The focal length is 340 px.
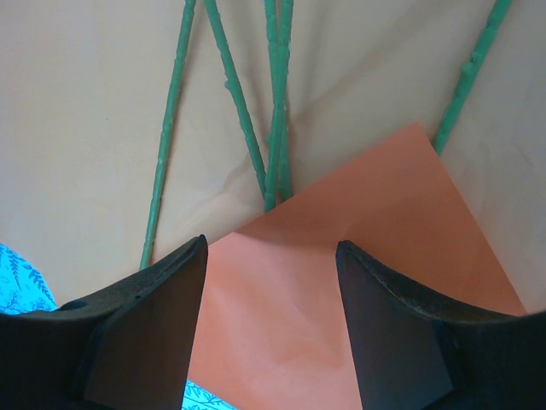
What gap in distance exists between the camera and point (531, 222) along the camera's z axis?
0.416 ft

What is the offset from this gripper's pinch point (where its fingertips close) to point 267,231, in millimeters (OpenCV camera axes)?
(-2, -5, 17)

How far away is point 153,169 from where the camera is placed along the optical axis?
18.9cm

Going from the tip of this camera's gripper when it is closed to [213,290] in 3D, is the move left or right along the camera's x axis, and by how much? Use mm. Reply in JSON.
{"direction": "left", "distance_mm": 33}

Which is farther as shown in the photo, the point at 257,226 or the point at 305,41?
the point at 257,226

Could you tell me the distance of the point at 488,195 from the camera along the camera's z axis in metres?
0.130

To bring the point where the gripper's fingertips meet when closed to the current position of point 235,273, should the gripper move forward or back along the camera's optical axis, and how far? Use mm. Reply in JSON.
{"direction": "forward", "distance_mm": 32}

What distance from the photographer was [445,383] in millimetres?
60

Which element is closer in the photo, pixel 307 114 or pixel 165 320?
pixel 165 320

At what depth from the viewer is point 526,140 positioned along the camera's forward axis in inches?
4.74

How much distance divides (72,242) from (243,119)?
0.164 meters

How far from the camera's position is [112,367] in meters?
0.065

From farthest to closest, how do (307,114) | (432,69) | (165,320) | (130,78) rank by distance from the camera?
(130,78)
(307,114)
(432,69)
(165,320)

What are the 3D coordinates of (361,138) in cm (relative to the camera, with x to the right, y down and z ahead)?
(3.7, -2.7, 14.2)

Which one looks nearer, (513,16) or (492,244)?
(513,16)

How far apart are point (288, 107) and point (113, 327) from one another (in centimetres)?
11.5

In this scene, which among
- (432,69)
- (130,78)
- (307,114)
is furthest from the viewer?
(130,78)

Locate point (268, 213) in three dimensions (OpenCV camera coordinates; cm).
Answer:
(-0.3, 0.5, 16.3)

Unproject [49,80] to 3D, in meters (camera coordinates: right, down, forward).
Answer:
(-0.137, -0.075, 0.202)

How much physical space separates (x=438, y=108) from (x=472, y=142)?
0.018 metres

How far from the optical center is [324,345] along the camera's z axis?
0.174m

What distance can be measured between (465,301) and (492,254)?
0.076 ft

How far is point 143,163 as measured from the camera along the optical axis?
191 millimetres

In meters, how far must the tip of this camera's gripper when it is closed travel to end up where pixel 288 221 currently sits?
0.017

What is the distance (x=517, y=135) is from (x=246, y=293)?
141 millimetres

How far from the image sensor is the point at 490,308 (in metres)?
0.137
